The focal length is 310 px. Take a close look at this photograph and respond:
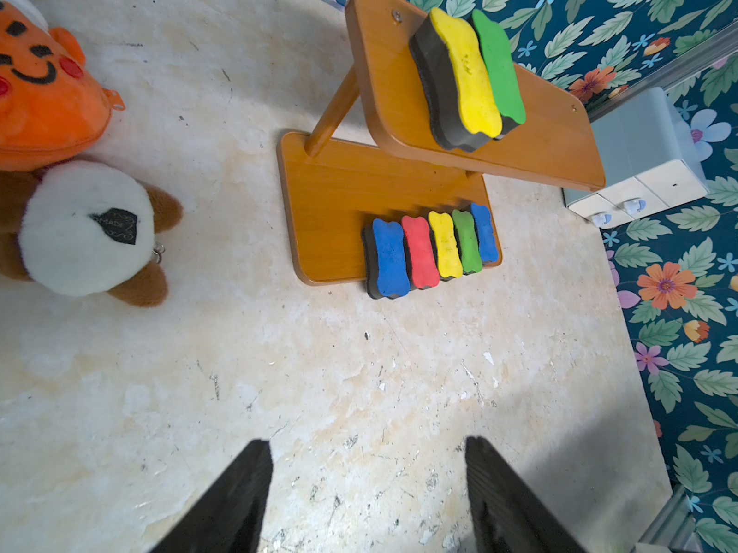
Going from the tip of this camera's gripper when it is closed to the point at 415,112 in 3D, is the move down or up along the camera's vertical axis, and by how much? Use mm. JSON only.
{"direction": "up", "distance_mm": 138}

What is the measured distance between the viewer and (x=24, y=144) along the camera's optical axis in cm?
16.0

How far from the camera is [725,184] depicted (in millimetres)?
556

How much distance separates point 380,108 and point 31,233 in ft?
0.625

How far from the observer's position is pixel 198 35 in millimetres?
272

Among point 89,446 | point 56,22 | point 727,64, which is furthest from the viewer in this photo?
point 727,64

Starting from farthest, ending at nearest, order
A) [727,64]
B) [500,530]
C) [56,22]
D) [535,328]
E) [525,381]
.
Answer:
[727,64] → [535,328] → [525,381] → [56,22] → [500,530]

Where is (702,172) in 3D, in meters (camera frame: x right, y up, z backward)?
(0.603, 0.177, -0.548)

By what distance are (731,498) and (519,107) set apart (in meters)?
0.830

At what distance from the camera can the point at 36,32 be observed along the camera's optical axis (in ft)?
0.555

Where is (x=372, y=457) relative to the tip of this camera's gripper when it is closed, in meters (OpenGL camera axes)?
(0.002, -0.097, -0.174)

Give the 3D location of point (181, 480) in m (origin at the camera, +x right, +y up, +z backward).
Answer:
(-0.118, -0.121, -0.196)

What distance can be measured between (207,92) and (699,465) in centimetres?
97.9

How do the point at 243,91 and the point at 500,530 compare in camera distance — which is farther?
the point at 243,91

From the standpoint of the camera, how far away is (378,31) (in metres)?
0.172

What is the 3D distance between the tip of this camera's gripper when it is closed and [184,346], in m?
0.175

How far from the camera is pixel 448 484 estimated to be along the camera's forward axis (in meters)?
0.304

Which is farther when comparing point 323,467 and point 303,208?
point 303,208

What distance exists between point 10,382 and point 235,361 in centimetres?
11.2

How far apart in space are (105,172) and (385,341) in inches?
9.44

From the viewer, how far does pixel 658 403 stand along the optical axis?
63.5cm

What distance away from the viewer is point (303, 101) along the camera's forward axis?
0.316 m

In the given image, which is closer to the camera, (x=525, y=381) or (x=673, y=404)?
(x=525, y=381)

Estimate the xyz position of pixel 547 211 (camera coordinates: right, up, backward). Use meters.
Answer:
(0.328, 0.111, -0.560)

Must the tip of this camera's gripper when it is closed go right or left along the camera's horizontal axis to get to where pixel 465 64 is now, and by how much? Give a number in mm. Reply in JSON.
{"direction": "right", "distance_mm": 53}

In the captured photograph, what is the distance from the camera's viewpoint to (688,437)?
0.600 meters

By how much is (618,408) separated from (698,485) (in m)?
0.265
